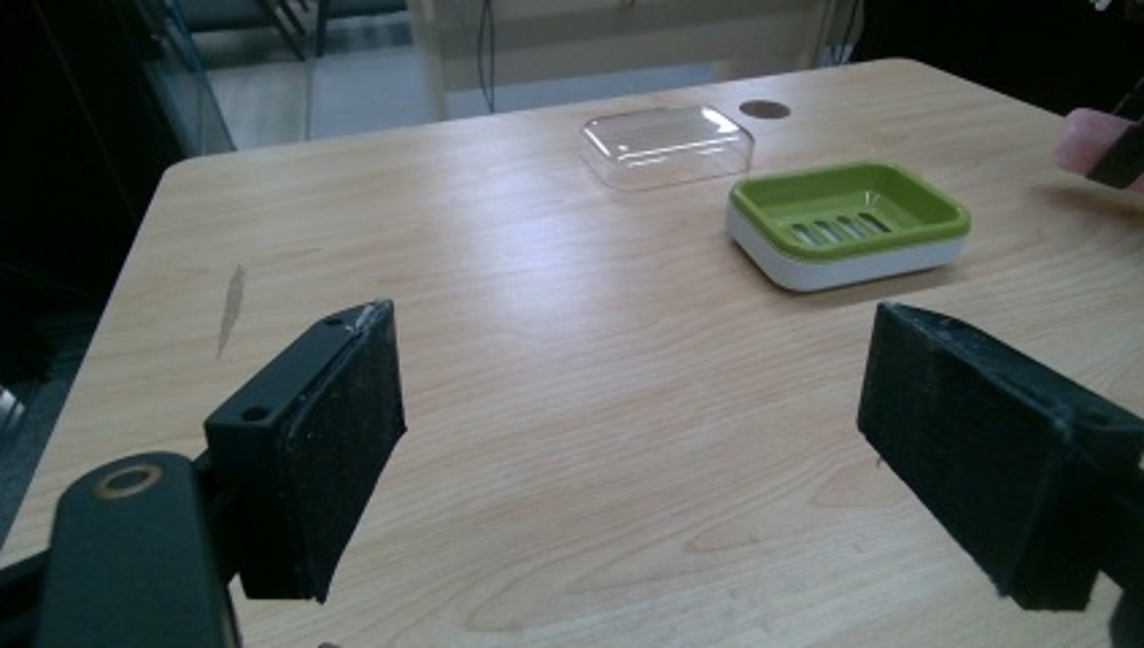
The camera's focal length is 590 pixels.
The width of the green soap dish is 13.6cm.
